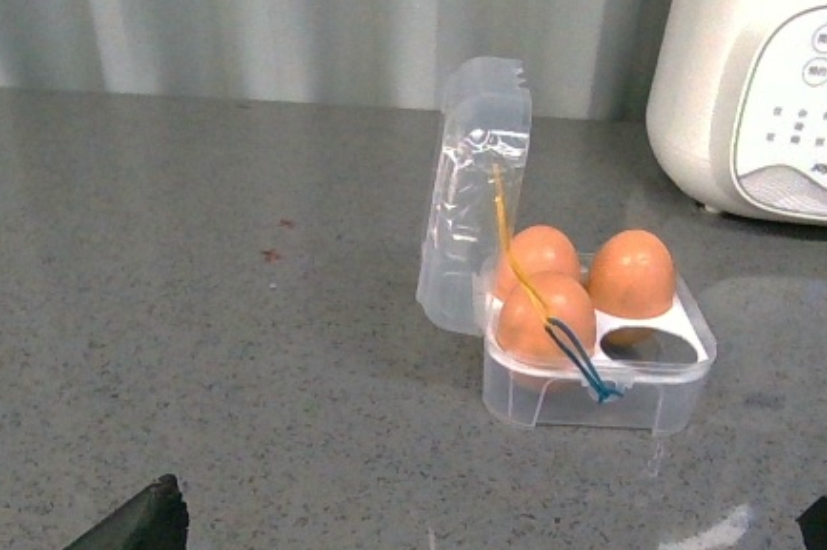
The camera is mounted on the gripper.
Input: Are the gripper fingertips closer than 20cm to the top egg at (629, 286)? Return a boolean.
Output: false
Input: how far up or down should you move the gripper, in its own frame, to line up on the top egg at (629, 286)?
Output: 8.2cm down
